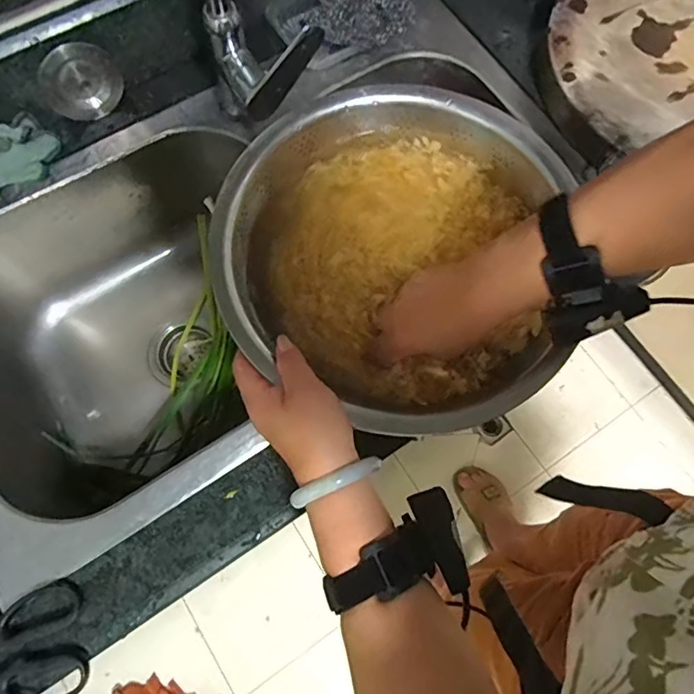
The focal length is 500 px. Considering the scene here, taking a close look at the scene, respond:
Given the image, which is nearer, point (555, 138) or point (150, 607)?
point (150, 607)

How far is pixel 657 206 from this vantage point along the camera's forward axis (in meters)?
0.298

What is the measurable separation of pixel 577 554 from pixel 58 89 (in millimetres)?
889

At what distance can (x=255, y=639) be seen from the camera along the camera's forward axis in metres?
1.131

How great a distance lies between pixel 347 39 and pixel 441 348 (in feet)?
1.385

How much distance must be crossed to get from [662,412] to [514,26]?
111.4 cm

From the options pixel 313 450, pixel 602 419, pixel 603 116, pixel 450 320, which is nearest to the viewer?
pixel 313 450

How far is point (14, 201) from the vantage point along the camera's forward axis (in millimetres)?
558

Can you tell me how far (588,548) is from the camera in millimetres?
708

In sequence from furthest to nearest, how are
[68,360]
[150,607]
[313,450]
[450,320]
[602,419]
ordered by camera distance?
[602,419], [68,360], [150,607], [450,320], [313,450]

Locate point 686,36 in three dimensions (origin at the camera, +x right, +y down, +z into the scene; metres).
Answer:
(0.410, -0.375, 0.605)

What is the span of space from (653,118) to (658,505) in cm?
44.0

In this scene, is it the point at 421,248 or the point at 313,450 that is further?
the point at 421,248

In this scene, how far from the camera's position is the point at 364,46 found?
59.8cm

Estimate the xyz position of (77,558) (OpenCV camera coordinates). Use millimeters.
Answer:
(-244, 191, 453)

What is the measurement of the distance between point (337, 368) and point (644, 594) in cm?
26.6

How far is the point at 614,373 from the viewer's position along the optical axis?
1375mm

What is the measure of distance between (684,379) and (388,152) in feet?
3.542

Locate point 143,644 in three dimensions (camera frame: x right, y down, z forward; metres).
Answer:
(-0.444, 0.650, 1.094)

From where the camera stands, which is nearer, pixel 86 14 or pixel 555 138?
pixel 86 14

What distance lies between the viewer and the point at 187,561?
0.451 m

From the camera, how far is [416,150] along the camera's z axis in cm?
51.1

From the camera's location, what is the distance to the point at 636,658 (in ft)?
0.808
